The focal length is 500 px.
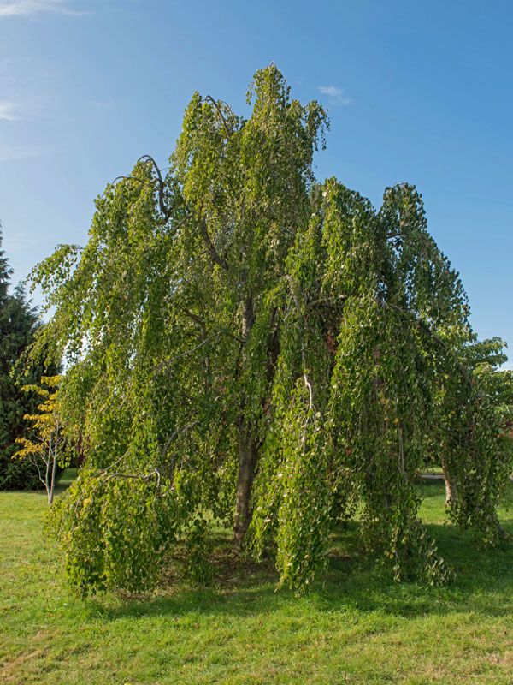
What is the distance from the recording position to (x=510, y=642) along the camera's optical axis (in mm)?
3648

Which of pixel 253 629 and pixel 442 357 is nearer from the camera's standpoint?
pixel 253 629

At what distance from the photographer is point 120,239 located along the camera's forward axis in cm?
480

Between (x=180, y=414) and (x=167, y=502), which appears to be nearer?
(x=167, y=502)

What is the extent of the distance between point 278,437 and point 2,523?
663cm

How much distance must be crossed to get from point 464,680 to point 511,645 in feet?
2.29

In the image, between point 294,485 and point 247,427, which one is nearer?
point 294,485

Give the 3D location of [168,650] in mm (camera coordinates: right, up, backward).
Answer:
(-638, -2215, -3629)

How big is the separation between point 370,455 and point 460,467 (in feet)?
3.86

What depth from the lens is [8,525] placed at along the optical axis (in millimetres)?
8539

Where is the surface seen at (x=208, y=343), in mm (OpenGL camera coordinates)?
(-503, -13, -5238)

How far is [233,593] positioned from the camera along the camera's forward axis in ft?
15.8

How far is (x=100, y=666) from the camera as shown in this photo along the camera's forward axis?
3.41 meters

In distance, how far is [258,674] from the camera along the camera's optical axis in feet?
10.7

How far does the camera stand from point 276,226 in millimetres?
5523

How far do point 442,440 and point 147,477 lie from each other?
9.98 feet

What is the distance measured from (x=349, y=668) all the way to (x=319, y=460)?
138 cm

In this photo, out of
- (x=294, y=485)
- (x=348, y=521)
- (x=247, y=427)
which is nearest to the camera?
(x=294, y=485)

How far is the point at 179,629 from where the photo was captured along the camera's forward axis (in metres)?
3.97

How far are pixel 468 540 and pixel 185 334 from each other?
470cm

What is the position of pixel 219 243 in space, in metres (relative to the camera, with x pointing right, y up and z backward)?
(-0.43, 1.15, -5.88)

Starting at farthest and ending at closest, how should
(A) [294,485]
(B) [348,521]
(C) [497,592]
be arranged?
(B) [348,521] → (C) [497,592] → (A) [294,485]

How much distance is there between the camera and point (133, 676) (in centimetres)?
326
